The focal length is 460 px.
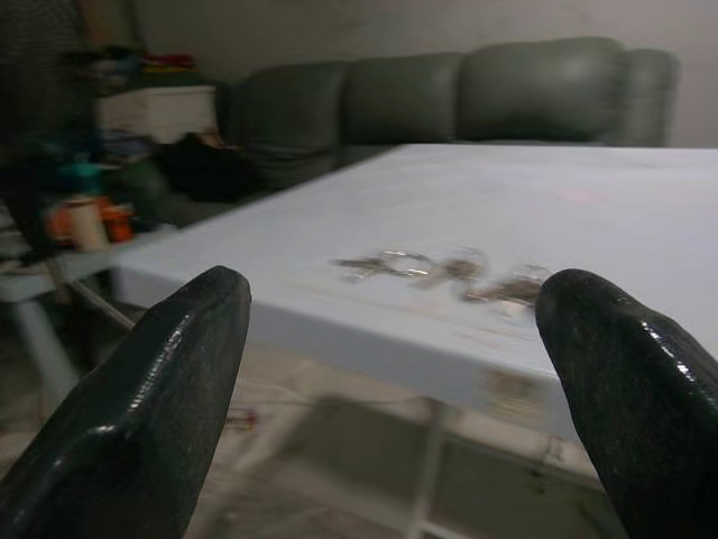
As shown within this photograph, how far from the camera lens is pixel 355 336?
31.5 cm

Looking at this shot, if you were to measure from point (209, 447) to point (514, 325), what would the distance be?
0.26m

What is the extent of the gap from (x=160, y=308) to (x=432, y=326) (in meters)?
0.25

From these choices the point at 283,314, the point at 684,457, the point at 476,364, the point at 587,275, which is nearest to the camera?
the point at 684,457

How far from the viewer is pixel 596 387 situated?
80 mm

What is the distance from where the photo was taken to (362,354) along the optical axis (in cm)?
31.2

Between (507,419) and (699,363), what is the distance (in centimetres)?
22.1

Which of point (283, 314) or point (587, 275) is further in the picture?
point (283, 314)

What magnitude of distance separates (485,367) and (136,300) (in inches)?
13.05

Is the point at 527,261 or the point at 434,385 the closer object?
the point at 434,385

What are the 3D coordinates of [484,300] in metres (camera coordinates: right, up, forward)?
(0.094, -0.026, 0.337)

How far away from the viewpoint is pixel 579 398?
0.282 ft

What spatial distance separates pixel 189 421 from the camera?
0.07 m

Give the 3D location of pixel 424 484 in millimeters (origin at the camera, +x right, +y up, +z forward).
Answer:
(115, -369, 766)

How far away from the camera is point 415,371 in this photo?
0.29 m

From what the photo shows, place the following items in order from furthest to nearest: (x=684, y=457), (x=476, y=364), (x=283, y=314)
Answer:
1. (x=283, y=314)
2. (x=476, y=364)
3. (x=684, y=457)

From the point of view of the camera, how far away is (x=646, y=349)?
2.70 inches

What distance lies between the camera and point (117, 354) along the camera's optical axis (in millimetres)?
66

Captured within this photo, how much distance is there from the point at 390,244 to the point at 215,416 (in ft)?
1.26

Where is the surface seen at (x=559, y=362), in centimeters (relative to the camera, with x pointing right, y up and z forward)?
(4.2, -2.0, 9.5)

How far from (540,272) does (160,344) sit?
358 mm

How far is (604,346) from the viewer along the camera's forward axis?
0.255 feet

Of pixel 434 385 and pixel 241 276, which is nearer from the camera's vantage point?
pixel 241 276
